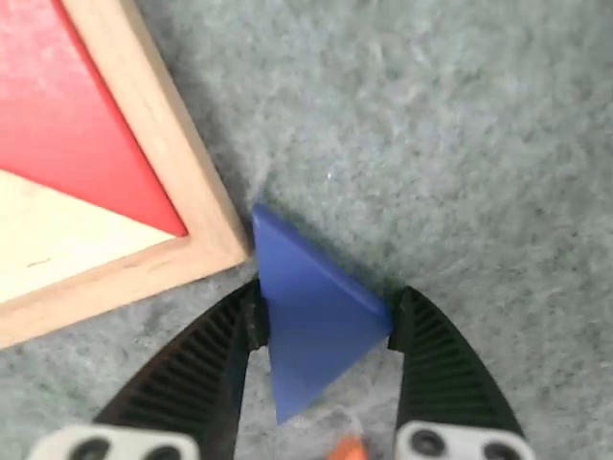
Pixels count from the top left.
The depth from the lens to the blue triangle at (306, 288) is 4.3 in.
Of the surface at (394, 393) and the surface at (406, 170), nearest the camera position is the surface at (406, 170).
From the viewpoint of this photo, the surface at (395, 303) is 4.8 in away.
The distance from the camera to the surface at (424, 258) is 4.6 in.
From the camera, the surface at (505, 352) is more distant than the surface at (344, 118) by 1.1 in.
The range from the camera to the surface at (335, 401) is 5.4 in.
